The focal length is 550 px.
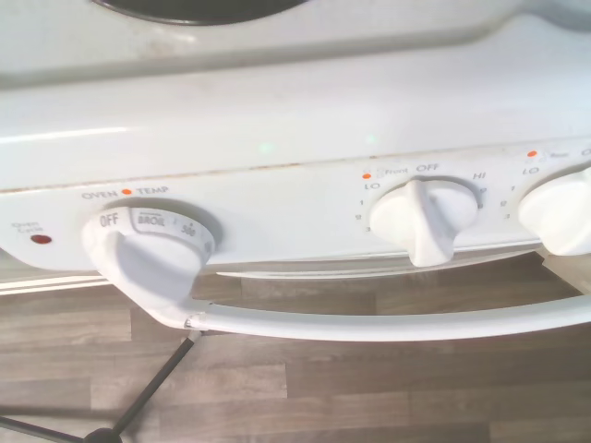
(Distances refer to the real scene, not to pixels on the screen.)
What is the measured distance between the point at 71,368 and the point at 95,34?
1.06 m

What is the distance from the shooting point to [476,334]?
34.5cm

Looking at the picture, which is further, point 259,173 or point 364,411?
point 364,411

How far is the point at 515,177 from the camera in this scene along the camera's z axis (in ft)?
0.83

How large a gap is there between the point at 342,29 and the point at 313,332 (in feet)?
0.64

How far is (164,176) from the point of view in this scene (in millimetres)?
237

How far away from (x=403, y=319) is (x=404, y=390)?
0.82 meters

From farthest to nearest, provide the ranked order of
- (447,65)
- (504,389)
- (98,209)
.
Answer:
1. (504,389)
2. (98,209)
3. (447,65)

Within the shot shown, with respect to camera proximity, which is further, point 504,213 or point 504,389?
point 504,389

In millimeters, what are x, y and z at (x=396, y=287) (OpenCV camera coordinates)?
(192, 129, 1138)

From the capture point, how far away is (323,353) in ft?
3.68

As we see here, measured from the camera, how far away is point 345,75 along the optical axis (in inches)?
8.31

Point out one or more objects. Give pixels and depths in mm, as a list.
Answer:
- oven-door handle (369, 323): 351 mm
- burner knob (424, 217): 243 mm
- oven temperature knob (149, 250): 250 mm
- red light (42, 238): 274 mm

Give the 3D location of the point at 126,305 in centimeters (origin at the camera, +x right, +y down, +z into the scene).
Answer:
(-36.6, 16.8, 115.0)

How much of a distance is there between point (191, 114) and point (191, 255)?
0.07 meters

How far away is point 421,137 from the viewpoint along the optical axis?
223mm

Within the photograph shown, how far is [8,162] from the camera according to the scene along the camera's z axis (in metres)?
0.22

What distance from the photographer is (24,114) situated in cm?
21.5
